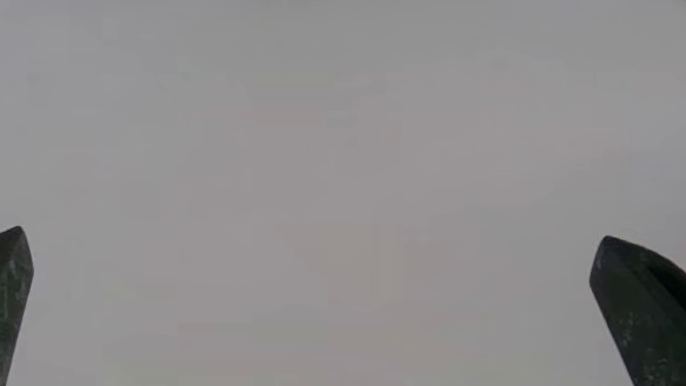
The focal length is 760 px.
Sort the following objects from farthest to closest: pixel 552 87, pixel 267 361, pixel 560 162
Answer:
1. pixel 552 87
2. pixel 560 162
3. pixel 267 361

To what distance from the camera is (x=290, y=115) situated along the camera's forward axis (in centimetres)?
31.5

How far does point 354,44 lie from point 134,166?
0.115 metres

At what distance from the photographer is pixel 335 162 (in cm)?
28.6

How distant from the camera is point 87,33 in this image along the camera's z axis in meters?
0.397

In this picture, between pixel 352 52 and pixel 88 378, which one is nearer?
pixel 88 378

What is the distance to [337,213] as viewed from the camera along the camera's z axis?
0.869 feet

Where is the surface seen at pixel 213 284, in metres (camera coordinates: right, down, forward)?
(-0.043, 0.030, 0.246)

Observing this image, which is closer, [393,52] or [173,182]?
[173,182]

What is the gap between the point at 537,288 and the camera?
9.02 inches

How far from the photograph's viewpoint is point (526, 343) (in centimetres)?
21.4

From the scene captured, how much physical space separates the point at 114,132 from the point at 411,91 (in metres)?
0.126

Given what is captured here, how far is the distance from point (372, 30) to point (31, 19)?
0.659 feet

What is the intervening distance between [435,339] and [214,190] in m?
0.107

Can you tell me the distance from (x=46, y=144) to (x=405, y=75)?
0.156 meters

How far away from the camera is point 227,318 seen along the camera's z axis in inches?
9.17

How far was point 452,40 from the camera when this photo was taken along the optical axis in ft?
1.122

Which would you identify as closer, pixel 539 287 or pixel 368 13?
pixel 539 287

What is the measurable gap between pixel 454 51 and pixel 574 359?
164 millimetres

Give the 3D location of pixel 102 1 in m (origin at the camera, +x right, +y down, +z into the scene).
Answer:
(-0.135, -0.107, 0.424)

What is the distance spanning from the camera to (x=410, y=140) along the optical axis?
0.292 metres

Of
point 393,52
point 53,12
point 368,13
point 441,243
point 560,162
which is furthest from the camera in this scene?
point 53,12

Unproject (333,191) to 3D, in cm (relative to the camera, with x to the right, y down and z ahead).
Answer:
(-0.4, 0.0, 27.4)
